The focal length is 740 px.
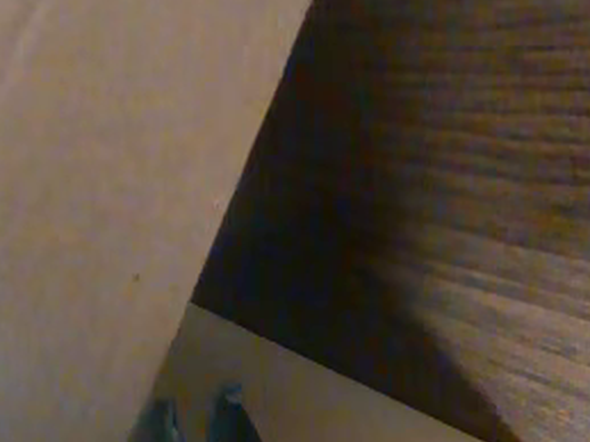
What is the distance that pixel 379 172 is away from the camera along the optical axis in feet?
0.471

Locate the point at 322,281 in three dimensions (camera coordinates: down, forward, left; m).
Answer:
(0.013, 0.172, -0.006)

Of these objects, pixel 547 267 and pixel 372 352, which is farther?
pixel 372 352

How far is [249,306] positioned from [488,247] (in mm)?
89

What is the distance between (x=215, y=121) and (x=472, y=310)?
6.5 centimetres

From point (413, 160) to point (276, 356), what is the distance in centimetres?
6.7

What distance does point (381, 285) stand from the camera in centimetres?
15.5

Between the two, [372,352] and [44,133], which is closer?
[44,133]

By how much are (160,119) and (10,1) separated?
0.076 feet

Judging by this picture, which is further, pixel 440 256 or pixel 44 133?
pixel 440 256

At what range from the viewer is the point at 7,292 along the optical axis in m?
0.082

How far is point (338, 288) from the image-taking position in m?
0.167

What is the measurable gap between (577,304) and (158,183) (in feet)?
0.219

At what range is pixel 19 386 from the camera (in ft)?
0.282

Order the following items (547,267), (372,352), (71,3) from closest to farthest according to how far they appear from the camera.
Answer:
(71,3) < (547,267) < (372,352)

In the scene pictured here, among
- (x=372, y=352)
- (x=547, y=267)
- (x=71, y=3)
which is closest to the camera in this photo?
(x=71, y=3)

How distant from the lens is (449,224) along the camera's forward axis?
0.134 metres

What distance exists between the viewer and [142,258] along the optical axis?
92 mm

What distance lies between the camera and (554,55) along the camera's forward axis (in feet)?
0.349

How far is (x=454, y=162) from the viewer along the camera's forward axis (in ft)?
0.421

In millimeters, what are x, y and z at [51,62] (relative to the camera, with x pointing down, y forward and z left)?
(-18, 79, 27)

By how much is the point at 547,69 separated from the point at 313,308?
0.286 ft

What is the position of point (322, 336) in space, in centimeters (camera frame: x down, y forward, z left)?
(2.7, 17.9, -0.6)
